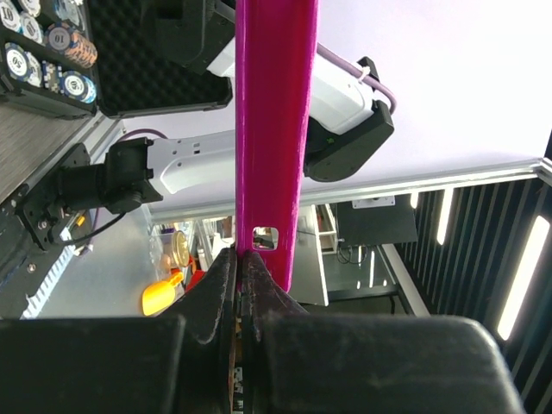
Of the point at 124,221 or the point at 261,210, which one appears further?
the point at 124,221

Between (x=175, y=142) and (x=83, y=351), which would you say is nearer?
(x=83, y=351)

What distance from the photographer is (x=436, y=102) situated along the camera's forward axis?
2.732 ft

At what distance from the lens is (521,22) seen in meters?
0.77

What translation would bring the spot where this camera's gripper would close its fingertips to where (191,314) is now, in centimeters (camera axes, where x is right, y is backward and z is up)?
(-0.2, 7.0, -0.4)

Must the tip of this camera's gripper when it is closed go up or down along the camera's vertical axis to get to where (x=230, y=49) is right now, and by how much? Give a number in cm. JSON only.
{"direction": "up", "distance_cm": 14.5}

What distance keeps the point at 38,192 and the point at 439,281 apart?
4.05m

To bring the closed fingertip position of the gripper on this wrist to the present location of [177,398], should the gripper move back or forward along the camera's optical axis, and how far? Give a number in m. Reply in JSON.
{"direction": "back", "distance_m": 0.113}

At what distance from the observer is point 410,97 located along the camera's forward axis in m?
0.82

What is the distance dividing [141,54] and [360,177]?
558mm

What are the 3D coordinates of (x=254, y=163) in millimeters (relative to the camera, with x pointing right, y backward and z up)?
(-7, -120, 14)

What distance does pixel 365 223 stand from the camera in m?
1.42

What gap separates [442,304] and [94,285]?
3904 millimetres

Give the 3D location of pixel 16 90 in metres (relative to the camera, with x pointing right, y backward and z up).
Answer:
(-0.269, -0.362, 0.122)

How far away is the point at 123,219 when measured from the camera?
28.42 inches

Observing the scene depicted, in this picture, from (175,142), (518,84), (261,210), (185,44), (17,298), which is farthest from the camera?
(518,84)

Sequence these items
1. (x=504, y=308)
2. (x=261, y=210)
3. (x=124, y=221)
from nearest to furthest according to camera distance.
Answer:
(x=261, y=210)
(x=124, y=221)
(x=504, y=308)

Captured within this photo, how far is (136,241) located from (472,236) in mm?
3365

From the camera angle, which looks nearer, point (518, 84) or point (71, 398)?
point (71, 398)

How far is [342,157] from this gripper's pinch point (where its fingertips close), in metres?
0.32

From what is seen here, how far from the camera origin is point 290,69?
4.20 inches

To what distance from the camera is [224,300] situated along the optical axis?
0.293 ft

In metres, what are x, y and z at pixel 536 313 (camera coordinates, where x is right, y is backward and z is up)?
(1.907, -2.897, -0.786)

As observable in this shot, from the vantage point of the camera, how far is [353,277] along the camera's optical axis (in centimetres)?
407.2

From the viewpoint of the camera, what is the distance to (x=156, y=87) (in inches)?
23.15

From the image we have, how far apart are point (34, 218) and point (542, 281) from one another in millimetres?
3273

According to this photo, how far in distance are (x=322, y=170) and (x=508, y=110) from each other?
2.034ft
